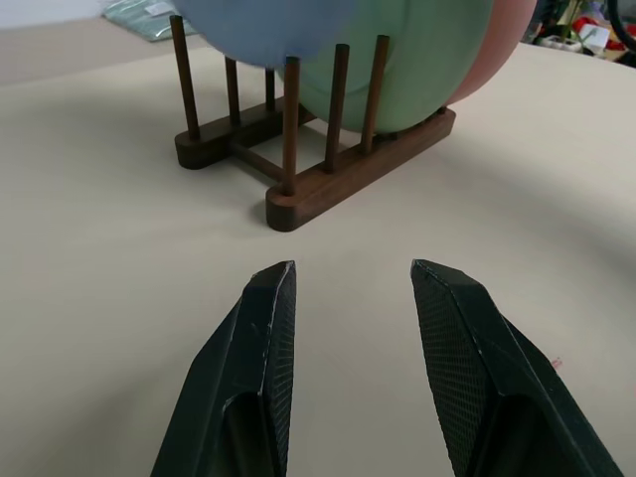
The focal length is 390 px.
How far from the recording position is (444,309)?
7.9cm

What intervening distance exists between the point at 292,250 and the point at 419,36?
142 mm

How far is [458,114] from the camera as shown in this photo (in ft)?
1.253

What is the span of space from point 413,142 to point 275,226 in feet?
0.467

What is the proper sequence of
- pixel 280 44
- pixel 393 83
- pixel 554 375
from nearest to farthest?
1. pixel 554 375
2. pixel 280 44
3. pixel 393 83

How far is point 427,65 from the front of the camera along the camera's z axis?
23.2 centimetres

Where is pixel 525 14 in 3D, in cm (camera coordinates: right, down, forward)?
(12.8, -13.9, 23.8)

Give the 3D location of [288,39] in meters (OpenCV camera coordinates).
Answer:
(-0.014, -0.097, 0.189)

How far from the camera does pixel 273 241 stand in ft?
0.759

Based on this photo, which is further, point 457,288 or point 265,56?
point 265,56

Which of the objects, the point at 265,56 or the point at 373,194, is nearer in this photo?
the point at 265,56

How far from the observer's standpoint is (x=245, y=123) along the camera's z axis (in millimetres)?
299

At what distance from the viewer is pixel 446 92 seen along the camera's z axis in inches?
9.81

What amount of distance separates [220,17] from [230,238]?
0.380 feet

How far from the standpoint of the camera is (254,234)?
235mm

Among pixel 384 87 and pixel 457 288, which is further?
pixel 384 87

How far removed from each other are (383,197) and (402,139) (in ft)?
0.193

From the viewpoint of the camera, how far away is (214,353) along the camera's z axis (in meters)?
0.068

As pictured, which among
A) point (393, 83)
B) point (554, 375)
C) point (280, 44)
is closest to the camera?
point (554, 375)

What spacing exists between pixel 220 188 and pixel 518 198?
211 millimetres

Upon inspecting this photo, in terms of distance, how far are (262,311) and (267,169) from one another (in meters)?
0.203

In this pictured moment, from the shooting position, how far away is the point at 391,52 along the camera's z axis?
23.2 centimetres

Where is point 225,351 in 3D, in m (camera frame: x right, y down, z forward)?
(-0.016, 0.019, 0.067)
